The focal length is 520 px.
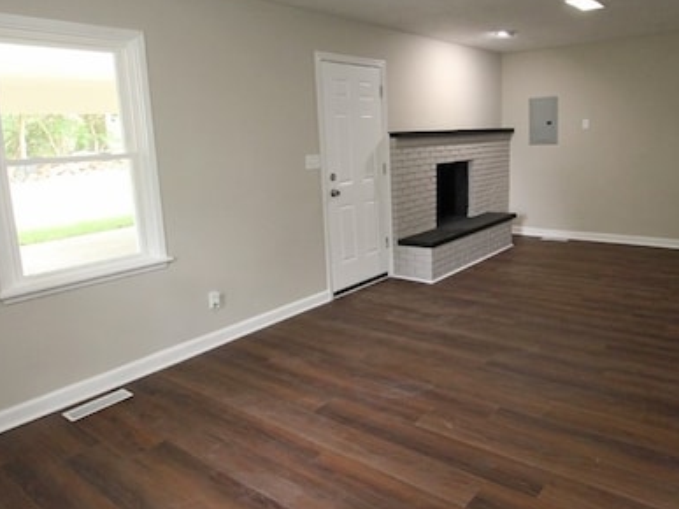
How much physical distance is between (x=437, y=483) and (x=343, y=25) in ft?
11.8

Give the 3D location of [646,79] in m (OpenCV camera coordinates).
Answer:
(3.44, -1.95, 5.44)

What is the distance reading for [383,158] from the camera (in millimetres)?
4908

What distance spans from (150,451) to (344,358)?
1257 millimetres

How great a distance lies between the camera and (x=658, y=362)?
9.88 ft

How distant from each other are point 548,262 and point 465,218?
3.61 ft

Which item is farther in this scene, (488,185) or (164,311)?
(488,185)

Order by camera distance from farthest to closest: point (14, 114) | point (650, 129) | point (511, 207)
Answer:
point (511, 207) → point (650, 129) → point (14, 114)

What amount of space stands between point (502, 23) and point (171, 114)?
3130mm

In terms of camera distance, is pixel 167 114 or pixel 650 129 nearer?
pixel 167 114

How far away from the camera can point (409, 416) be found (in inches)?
106

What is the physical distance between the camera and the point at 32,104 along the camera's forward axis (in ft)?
9.39

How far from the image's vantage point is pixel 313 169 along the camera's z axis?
14.0 ft

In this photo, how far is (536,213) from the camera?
21.8ft

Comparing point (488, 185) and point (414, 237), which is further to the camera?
point (488, 185)

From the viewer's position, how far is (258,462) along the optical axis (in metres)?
2.45

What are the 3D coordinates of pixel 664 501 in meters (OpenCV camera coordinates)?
(1.22, 0.92, 1.94)

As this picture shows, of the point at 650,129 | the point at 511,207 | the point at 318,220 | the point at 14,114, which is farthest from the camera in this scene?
the point at 511,207

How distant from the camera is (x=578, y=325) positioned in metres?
3.65

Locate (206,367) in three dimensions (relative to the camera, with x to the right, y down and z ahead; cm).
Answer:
(-82, 70, 345)

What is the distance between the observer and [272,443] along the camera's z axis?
258cm

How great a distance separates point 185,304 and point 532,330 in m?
2.37

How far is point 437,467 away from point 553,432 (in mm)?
606
